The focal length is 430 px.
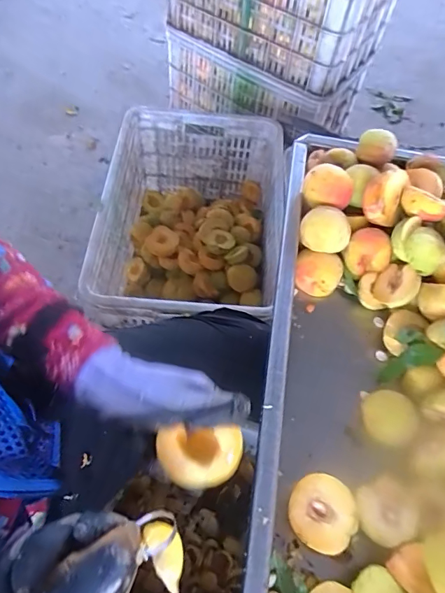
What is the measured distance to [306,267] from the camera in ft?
1.886

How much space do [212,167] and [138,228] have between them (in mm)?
255

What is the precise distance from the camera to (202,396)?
35.6 cm

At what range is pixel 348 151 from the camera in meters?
0.649

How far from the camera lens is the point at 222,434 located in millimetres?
360

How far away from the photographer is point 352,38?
37.52 inches

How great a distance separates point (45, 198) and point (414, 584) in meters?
1.165

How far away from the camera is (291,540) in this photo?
433 millimetres

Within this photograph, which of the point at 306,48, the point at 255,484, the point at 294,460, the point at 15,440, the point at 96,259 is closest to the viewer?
the point at 15,440

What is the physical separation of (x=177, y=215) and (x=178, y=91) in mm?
502

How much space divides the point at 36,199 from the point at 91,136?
0.268 meters

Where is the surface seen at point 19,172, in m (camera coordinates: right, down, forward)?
(-0.580, -0.354, 1.212)

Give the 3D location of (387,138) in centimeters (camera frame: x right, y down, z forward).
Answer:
(24.2, -23.2, 62.3)

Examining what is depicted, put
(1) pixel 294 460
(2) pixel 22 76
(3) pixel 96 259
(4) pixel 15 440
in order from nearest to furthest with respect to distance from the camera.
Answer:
(4) pixel 15 440
(1) pixel 294 460
(3) pixel 96 259
(2) pixel 22 76

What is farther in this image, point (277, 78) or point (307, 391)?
point (277, 78)

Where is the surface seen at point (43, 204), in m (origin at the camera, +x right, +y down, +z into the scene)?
(-0.488, -0.250, 1.156)

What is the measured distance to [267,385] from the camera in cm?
46.3

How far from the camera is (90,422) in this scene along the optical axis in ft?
1.622

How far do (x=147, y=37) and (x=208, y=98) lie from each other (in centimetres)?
59.7

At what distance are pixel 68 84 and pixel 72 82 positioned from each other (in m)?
0.014

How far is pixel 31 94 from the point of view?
137.0 centimetres

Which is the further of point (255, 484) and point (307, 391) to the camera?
point (307, 391)

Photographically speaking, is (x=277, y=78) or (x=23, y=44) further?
(x=23, y=44)
